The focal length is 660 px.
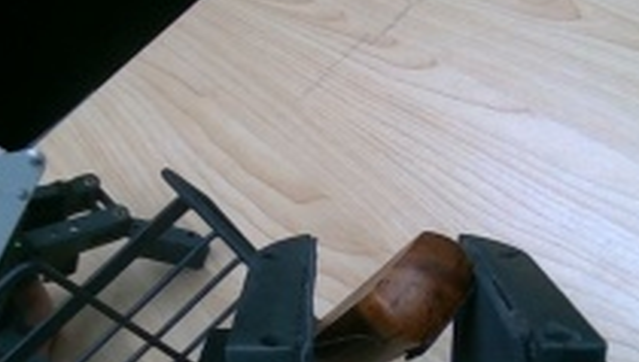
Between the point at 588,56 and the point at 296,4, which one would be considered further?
the point at 296,4

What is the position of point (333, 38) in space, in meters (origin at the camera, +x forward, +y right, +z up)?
(0.414, 0.009, 0.086)

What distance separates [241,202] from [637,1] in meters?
0.23

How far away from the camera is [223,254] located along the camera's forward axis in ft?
1.14

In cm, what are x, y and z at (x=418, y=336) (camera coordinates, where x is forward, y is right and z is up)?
(9.2, 1.4, -2.2)

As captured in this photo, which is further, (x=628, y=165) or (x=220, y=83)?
(x=220, y=83)

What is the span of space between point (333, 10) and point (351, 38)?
33mm

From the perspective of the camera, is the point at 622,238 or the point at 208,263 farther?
the point at 208,263

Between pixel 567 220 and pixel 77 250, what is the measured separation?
222 mm

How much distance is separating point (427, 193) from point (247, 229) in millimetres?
97

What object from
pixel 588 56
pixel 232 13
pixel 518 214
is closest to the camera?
pixel 518 214

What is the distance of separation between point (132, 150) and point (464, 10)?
219 millimetres

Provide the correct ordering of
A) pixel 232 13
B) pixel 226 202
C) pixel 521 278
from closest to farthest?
pixel 521 278 < pixel 226 202 < pixel 232 13

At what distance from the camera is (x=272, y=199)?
35.6 cm

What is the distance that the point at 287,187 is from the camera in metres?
0.36

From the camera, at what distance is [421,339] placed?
9.2cm

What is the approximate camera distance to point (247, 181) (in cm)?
37.1

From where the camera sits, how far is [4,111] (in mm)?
1076

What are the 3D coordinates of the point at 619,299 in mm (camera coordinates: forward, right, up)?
(255, 118, -47)

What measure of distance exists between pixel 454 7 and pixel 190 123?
0.569 ft

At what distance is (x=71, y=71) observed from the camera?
3.683ft

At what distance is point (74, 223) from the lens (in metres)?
0.31

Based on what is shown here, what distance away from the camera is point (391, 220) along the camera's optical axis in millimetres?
318
